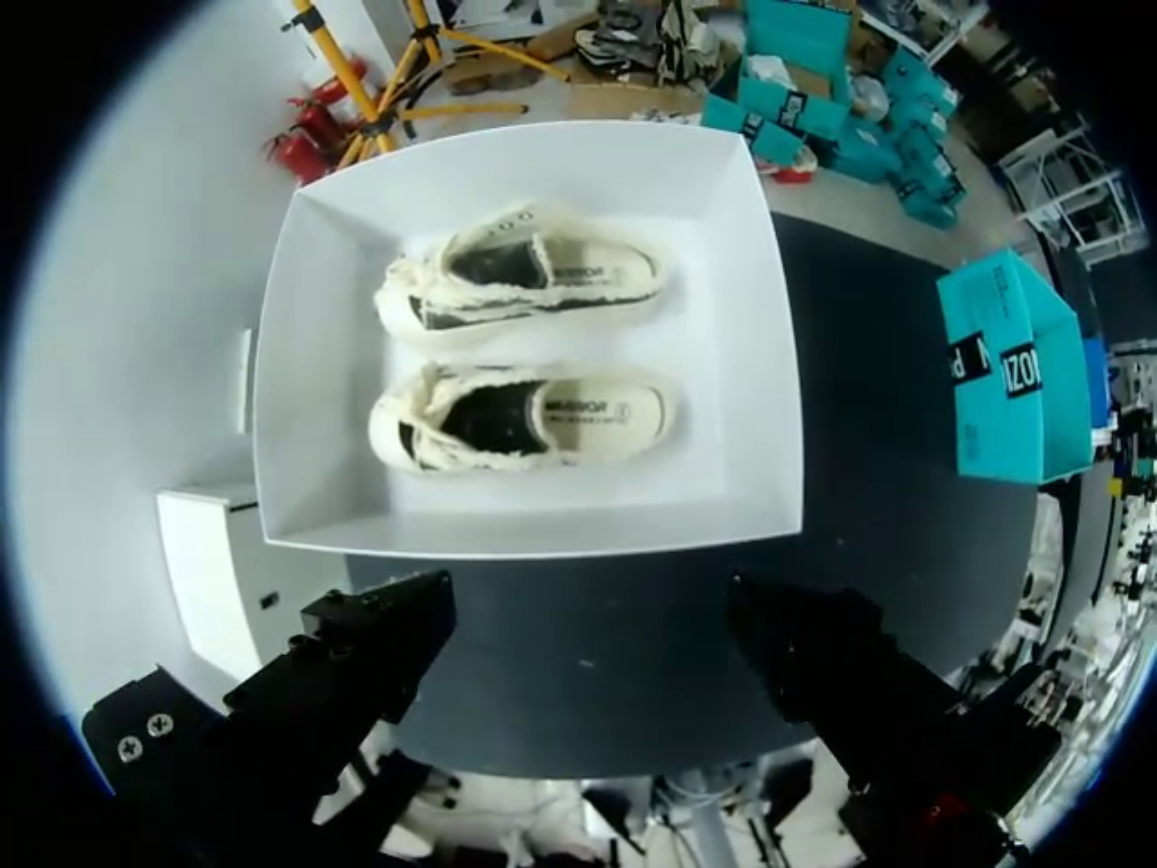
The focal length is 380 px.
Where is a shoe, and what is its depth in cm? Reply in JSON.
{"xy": [467, 416], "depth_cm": 30.1}
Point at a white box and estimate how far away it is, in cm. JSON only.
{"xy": [677, 185], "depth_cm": 28.7}
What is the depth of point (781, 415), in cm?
23.2
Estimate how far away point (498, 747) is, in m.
0.355
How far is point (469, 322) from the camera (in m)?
0.309
